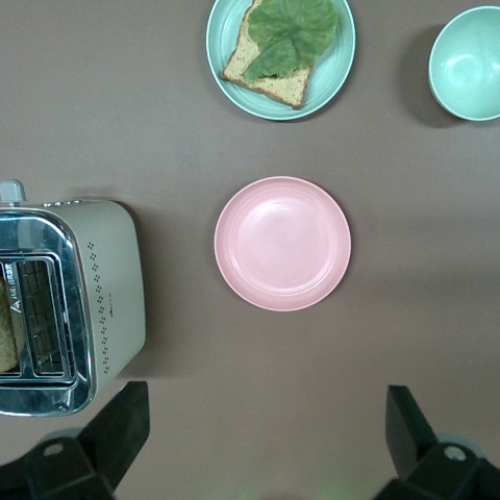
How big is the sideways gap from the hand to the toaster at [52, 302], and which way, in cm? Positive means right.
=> -26.5
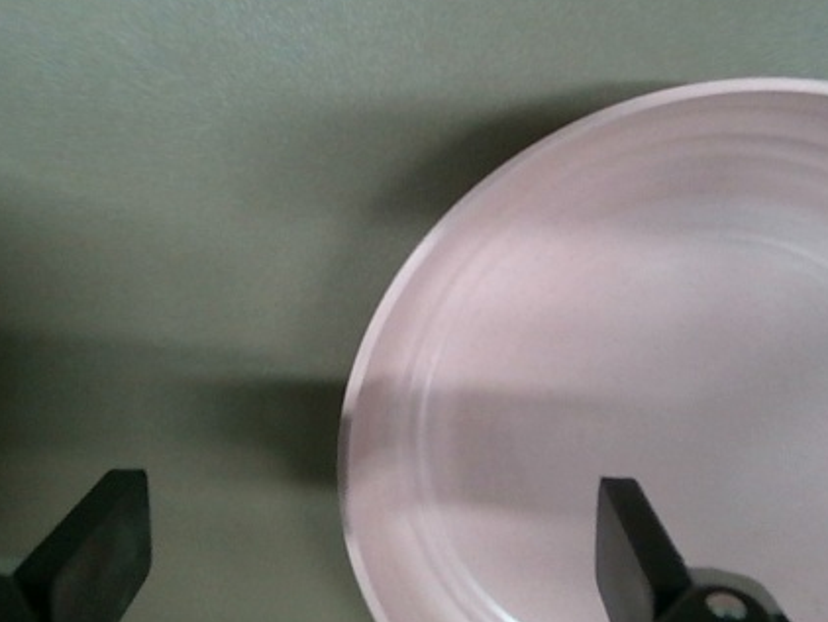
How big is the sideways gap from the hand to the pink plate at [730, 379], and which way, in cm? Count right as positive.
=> 9.5
